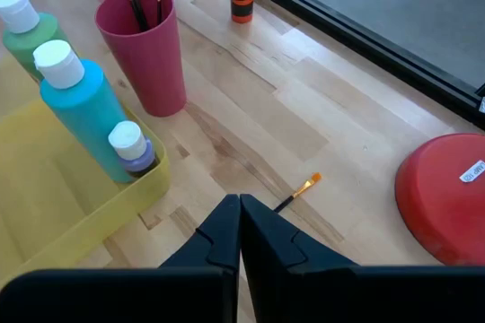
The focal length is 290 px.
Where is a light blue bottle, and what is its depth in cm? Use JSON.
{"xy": [77, 93], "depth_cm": 21.0}
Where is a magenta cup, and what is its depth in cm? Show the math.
Pixel: (145, 50)
Endpoints: (116, 60), (180, 52)
Apparent span = √((180 − 116)² + (60 − 52)²) = 64 px
Physical span ≈ 6.3 cm
Depth = focal length × physical span / apparent span = 290 × 6.3 / 64 = 28.5 cm
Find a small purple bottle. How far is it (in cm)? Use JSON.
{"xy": [133, 147], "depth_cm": 23.2}
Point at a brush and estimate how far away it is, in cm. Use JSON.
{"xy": [317, 176], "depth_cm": 31.5}
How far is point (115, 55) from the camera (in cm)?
28.7
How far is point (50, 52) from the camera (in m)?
0.198
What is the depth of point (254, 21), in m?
0.449
